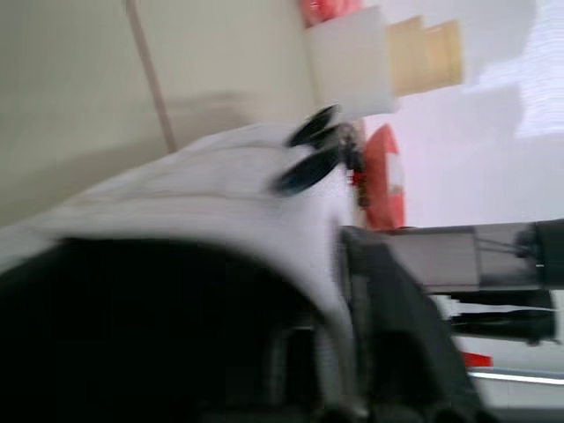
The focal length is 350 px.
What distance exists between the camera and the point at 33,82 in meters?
0.088

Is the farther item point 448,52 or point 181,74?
point 448,52

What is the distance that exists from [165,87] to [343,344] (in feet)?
0.393

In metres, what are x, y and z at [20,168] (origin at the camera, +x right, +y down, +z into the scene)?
(-0.064, -0.011, 0.083)

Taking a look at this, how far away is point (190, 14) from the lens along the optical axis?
0.159m

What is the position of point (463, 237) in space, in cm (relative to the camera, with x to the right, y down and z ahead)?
(15.3, 2.1, 29.0)

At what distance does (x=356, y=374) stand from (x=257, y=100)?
0.614 ft

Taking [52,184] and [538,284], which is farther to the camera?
[538,284]

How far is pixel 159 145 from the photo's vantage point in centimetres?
13.1

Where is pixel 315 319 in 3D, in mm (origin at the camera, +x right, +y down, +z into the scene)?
(6, 21, 68)

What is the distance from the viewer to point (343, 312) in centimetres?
6.6

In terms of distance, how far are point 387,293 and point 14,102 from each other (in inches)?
3.81

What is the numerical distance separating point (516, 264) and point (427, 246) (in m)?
0.067

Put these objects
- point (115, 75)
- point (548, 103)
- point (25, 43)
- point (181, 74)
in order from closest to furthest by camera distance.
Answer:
1. point (25, 43)
2. point (115, 75)
3. point (181, 74)
4. point (548, 103)

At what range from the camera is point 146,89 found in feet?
0.418

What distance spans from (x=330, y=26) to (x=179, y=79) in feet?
0.718

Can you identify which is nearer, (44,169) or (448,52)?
(44,169)

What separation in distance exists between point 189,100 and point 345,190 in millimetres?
90

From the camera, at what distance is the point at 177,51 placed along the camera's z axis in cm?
14.8

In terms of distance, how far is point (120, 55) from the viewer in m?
0.117

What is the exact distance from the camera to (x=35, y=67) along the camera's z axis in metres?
0.089

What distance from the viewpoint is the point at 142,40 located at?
12.8 centimetres

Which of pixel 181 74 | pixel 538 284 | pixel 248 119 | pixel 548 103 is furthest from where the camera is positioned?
pixel 548 103
